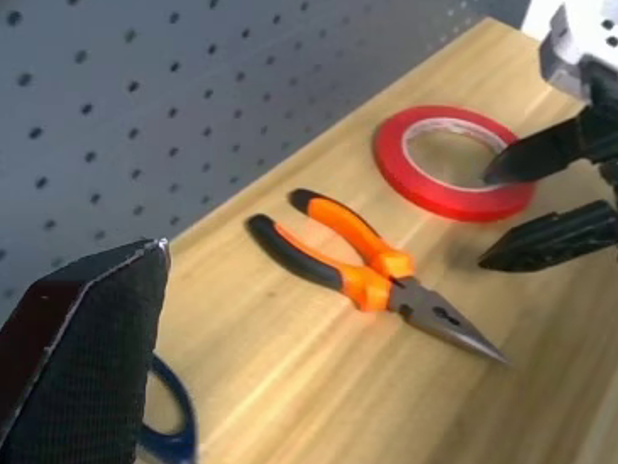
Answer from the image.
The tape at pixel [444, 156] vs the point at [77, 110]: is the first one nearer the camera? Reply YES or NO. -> NO
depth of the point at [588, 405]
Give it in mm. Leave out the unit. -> 328
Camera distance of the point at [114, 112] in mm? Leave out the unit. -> 285
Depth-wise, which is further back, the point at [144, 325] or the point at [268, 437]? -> point at [268, 437]
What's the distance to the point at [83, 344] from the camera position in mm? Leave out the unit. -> 74
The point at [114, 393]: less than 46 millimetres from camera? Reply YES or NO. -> NO
